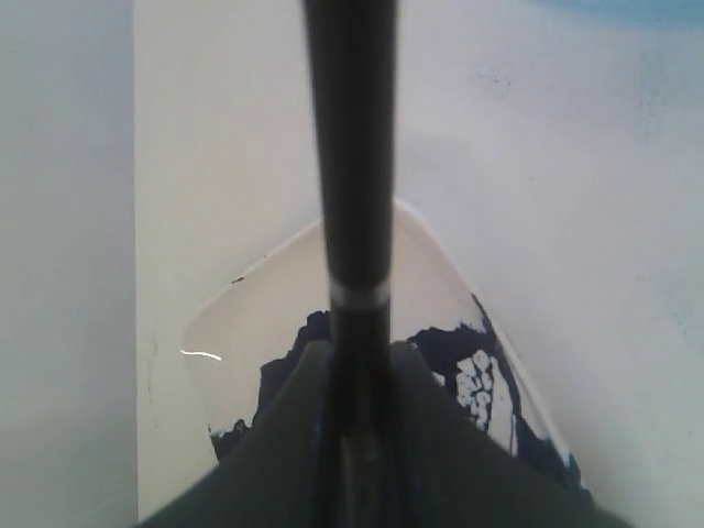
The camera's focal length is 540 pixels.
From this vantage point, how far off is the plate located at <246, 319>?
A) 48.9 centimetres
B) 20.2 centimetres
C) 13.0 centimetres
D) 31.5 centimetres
D
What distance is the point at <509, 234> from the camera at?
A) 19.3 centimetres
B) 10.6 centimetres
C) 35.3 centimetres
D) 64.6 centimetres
A
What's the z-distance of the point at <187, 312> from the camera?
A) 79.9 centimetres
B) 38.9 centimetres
B
